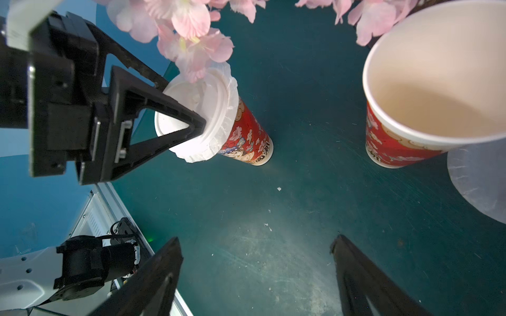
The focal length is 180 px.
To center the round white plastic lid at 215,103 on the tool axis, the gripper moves 3.6 cm to the left and 5.2 cm up.
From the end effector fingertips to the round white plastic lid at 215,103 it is 12.3 cm.
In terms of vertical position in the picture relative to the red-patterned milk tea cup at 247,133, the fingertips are further down.
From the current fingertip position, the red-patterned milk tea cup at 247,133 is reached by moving 0.8 cm to the left, 0.6 cm up and 15.2 cm forward.
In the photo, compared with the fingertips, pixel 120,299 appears lower.
